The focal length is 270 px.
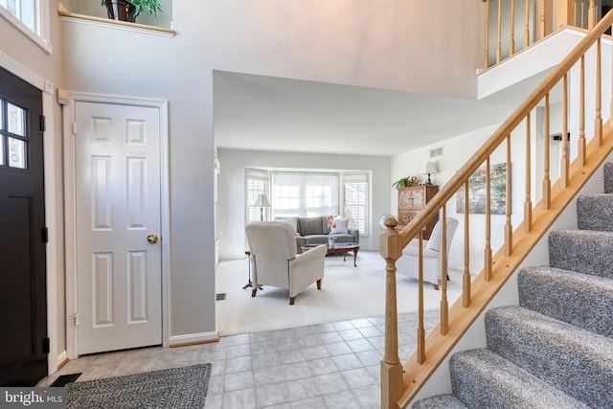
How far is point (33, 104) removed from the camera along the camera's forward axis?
179cm

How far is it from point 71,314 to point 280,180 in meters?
5.22

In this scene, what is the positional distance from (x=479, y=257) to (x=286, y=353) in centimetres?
360

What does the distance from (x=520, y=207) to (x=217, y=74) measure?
417 centimetres

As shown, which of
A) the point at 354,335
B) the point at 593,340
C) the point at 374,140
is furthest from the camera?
the point at 374,140

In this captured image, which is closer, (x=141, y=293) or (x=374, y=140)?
(x=141, y=293)

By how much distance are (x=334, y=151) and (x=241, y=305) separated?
419 cm

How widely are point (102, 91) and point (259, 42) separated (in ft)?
4.49

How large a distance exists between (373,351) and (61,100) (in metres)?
3.12

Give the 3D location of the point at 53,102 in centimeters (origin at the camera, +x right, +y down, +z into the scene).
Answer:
(-186, -75, 198)

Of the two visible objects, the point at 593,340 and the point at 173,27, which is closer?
the point at 593,340

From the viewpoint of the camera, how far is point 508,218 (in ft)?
4.68

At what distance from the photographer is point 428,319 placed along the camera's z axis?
2.82 meters

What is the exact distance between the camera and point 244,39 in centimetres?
243

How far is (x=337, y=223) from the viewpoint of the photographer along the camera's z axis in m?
6.53

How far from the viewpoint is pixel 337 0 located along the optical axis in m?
2.62

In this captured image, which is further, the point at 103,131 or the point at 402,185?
the point at 402,185

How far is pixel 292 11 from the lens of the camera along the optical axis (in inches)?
99.2

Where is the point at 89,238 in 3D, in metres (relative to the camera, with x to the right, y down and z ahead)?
(-1.73, 0.27, 2.15)

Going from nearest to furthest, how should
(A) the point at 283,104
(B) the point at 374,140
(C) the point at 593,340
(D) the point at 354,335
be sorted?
(C) the point at 593,340 → (D) the point at 354,335 → (A) the point at 283,104 → (B) the point at 374,140

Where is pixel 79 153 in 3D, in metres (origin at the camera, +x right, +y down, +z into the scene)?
(-1.79, -0.40, 2.13)

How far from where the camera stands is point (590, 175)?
157cm

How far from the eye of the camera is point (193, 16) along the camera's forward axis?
2.32m
